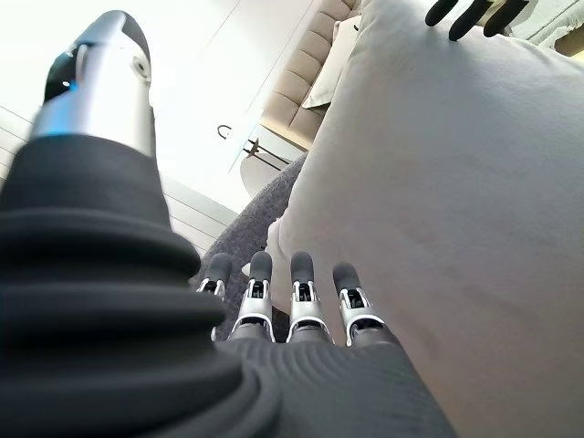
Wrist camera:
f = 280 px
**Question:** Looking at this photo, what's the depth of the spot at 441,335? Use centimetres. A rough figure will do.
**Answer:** About 23 centimetres.

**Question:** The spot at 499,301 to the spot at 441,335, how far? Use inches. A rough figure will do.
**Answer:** About 2 inches.

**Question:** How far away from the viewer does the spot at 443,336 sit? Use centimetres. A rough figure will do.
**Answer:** About 23 centimetres.

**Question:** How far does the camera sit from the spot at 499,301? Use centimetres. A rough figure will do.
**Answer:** About 21 centimetres.

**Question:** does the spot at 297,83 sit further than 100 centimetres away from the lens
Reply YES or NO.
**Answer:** YES.

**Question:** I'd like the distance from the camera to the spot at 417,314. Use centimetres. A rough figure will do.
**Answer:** About 23 centimetres.

